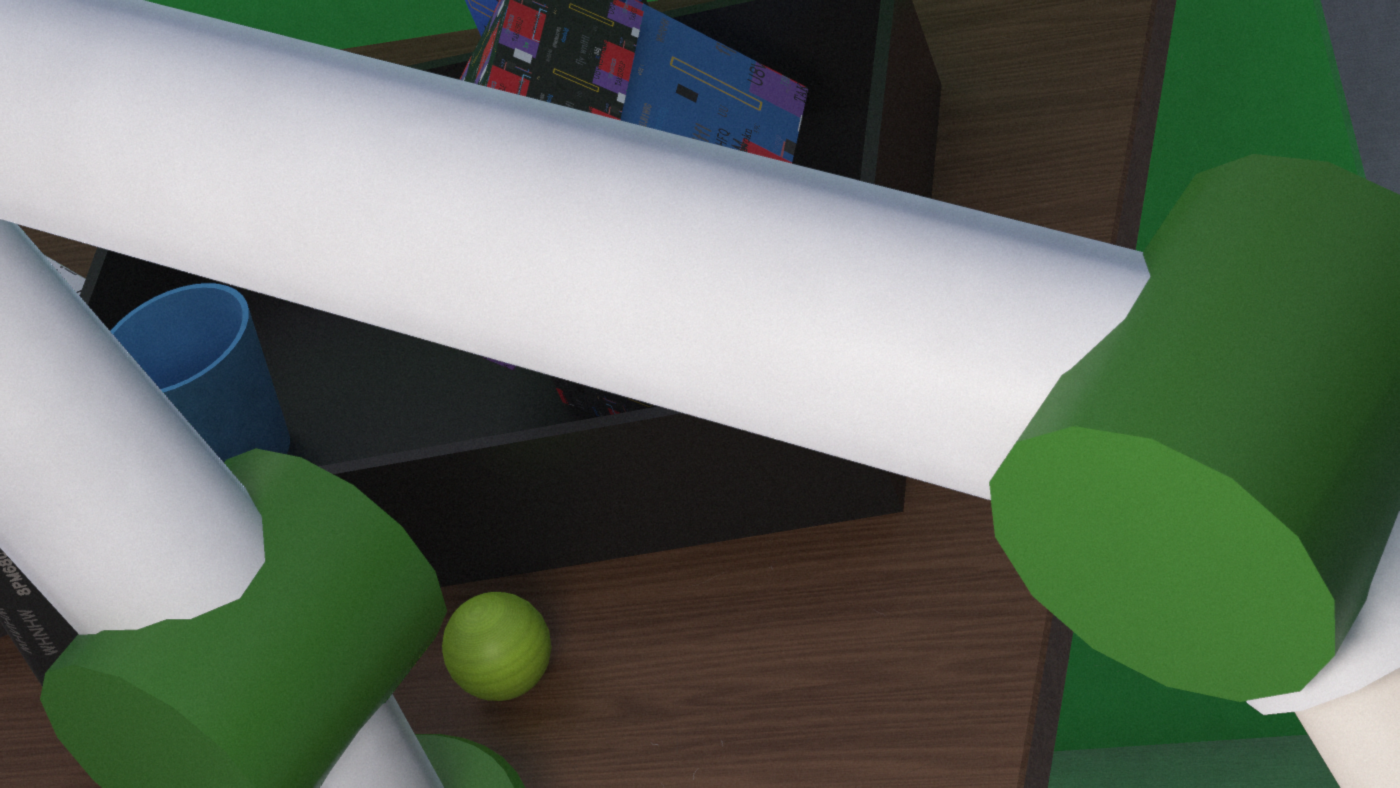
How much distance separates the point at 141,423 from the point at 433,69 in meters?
0.510

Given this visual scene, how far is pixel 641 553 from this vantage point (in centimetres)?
147.4

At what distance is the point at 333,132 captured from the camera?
1016mm

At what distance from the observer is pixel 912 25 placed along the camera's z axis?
162.0cm

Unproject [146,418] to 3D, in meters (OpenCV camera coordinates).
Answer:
(-0.196, 0.009, 1.206)

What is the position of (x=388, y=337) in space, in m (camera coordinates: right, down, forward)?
(-0.151, -0.027, 1.648)

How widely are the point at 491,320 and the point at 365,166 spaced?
6.0 centimetres

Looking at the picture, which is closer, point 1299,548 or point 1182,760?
point 1299,548

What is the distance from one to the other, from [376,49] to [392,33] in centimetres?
30.2

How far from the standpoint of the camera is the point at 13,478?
1.186 m

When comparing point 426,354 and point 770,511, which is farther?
point 426,354

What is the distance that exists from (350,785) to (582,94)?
15.09 inches

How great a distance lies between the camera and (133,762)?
1245 millimetres

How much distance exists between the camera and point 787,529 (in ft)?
4.772

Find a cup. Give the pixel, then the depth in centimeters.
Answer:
(223,358), 154.4 centimeters

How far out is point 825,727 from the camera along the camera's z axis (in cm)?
136.0

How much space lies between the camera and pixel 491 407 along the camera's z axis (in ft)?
5.186
